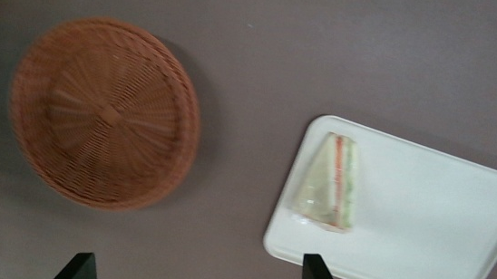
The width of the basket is 11.4 inches.
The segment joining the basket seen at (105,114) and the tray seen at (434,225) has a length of 22.6 inches.
